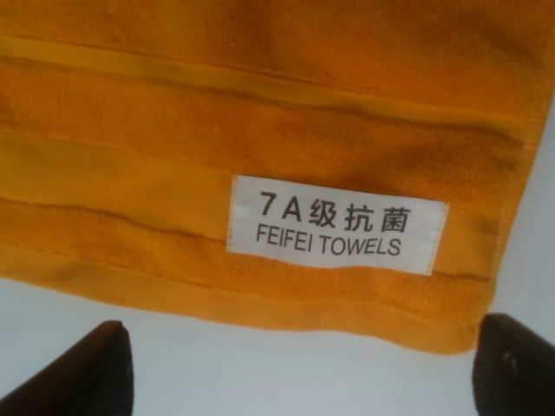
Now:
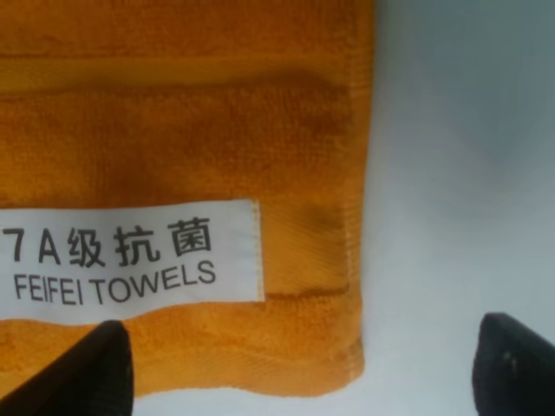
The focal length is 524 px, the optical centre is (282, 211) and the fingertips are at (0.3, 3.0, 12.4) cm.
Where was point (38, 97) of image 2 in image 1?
[309, 110]
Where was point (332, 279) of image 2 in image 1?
[482, 269]
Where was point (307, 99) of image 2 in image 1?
[496, 145]
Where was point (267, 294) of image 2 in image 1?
[434, 271]
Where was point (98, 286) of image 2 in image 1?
[325, 240]
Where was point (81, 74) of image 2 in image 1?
[343, 101]
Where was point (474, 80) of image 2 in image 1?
out of view
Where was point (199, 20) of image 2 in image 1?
[436, 81]
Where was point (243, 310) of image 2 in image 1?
[412, 279]
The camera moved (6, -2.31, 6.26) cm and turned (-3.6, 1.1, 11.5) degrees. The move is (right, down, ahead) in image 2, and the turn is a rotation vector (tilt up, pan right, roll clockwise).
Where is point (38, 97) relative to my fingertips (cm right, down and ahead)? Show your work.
In image 1: (309, 110)
Lens distortion: small
With the camera's turn undone = (309, 110) rotated by (3.6, -1.1, -11.5) degrees = (275, 73)
Disparity in x = 275 - 38 = 237 px
Pixels from centre = 275 - 282 = -7 px
Depth = (focal length * move right - pixels from centre * move ahead) / disparity = (524 * 6 - (-7) * 6.26) / 237 = (3144 - (-43.82)) / 237 = 3187.82 / 237 = 13.5 cm
Right of the camera = (x - centre x) * depth / focal length = (38 - 282) * 13.5 / 524 = -6.3 cm
Down from the camera = (y - centre y) * depth / focal length = (97 - 211) * 13.5 / 524 = -2.9 cm
From the fingertips = (right, down, depth) - fingertips = (-6.3, -2.9, 13.5) - (0.3, 3.0, 12.4) = (-6.6, -5.9, 1.1) cm
Between the fingers? no
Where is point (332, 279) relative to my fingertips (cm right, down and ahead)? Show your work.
In image 1: (482, 269)
Lens distortion: small
With the camera's turn undone = (482, 269) rotated by (3.6, -1.1, -11.5) degrees = (474, 196)
Disparity in x = 474 - 332 = 142 px
Pixels from centre = 474 - 282 = 192 px
Depth = (focal length * move right - pixels from centre * move ahead) / disparity = (524 * 6 - 192 * 6.26) / 142 = (3144 - 1201.92) / 142 = 1942.08 / 142 = 13.7 cm
Right of the camera = (x - centre x) * depth / focal length = (332 - 282) * 13.7 / 524 = 1.3 cm
Down from the camera = (y - centre y) * depth / focal length = (279 - 211) * 13.7 / 524 = 1.8 cm
From the fingertips = (right, down, depth) - fingertips = (1.3, 1.8, 13.7) - (0.3, 3.0, 12.4) = (1.0, -1.2, 1.3) cm
Between the fingers? no
